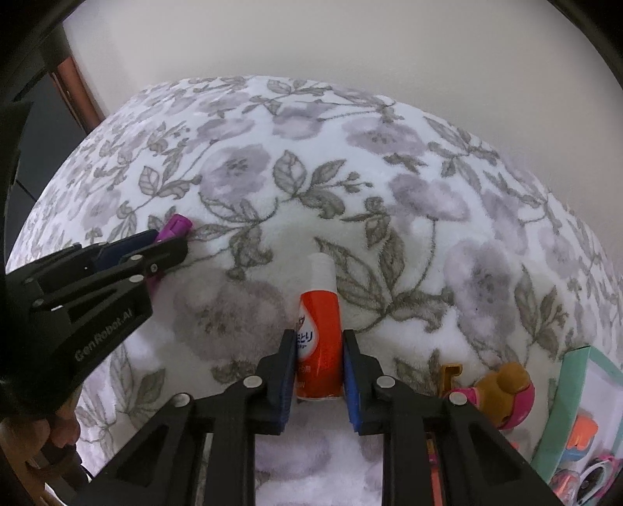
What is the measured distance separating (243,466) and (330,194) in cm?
16.3

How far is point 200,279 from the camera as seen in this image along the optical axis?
143 mm

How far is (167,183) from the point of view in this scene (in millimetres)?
179

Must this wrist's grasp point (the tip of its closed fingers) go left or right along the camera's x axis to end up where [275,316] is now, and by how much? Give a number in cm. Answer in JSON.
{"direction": "left", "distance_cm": 2.4}

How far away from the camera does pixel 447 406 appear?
6.1cm

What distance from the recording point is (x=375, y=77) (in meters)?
0.22

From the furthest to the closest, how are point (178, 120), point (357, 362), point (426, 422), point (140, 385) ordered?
point (178, 120) > point (140, 385) > point (357, 362) > point (426, 422)

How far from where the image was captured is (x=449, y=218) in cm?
15.6

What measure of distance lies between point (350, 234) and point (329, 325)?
0.07 m

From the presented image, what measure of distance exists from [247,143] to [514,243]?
9.89 inches

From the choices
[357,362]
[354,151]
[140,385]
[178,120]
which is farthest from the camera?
[178,120]

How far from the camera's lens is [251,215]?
0.523ft

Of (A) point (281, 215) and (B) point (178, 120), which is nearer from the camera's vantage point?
(A) point (281, 215)

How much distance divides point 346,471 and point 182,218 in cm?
19.3

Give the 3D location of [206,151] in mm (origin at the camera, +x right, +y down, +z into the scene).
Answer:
(-105, -117, 192)

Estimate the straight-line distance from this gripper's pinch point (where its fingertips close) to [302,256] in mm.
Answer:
51

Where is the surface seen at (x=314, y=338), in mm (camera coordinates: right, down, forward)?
(0, 29, 105)

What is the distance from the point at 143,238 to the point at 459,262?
0.22 metres

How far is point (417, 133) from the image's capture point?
0.20 meters

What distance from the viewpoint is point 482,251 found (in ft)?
0.47

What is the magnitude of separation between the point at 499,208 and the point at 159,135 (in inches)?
15.05

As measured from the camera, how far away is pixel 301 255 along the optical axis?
0.482 feet

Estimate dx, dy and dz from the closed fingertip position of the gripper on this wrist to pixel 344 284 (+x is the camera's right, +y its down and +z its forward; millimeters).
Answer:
(16, -30, 10)

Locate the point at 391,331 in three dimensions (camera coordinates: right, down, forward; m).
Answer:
(0.043, 0.032, 0.128)

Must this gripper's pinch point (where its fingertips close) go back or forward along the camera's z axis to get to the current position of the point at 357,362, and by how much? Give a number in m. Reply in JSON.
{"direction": "back", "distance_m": 0.037}

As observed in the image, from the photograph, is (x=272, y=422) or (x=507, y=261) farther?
(x=507, y=261)

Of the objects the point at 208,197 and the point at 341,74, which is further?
the point at 341,74
